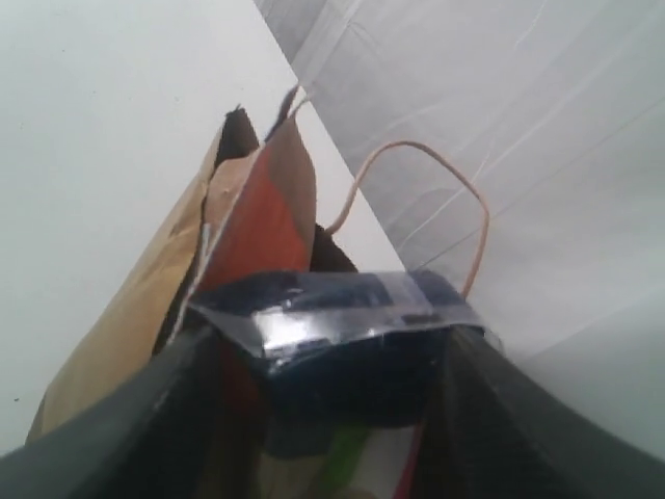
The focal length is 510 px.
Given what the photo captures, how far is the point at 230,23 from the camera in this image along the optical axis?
72.0 centimetres

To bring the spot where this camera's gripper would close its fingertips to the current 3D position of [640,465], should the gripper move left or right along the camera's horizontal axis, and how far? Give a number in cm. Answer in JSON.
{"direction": "right", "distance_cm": 4.1}

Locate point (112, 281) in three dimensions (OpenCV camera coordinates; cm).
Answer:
(-18.6, 5.2, 44.8)

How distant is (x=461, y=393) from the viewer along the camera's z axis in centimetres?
10.7

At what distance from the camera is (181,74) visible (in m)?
0.619

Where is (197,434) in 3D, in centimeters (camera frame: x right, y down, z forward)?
(-2.6, 4.3, 10.3)

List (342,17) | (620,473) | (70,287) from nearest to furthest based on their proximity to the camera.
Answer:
1. (620,473)
2. (70,287)
3. (342,17)

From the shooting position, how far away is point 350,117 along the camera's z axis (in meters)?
0.831

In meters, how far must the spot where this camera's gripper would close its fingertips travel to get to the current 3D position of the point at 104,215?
0.412

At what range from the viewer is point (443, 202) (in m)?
0.705

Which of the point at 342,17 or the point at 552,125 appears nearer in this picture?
the point at 552,125

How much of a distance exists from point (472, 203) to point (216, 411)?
0.599 meters

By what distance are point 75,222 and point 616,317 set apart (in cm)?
54.1

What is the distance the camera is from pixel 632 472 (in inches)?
2.57

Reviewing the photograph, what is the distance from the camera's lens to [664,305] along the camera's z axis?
51.0cm

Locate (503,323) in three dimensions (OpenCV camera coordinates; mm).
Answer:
(221, 129, 647)

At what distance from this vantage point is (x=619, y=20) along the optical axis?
0.505 m

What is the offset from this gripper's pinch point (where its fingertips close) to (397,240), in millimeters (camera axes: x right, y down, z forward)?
(106, -4, 654)

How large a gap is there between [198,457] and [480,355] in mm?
60

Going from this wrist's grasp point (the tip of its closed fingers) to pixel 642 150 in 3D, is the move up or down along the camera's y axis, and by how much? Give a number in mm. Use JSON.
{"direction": "up", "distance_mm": 103}

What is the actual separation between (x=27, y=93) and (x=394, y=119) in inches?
18.33

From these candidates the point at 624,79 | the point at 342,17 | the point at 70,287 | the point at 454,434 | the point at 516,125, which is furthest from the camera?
the point at 342,17

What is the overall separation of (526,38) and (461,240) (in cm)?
26.0

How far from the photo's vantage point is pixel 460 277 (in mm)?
702

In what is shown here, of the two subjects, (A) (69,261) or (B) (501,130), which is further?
(B) (501,130)

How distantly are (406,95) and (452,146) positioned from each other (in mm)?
108

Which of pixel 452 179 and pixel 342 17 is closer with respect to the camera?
pixel 452 179
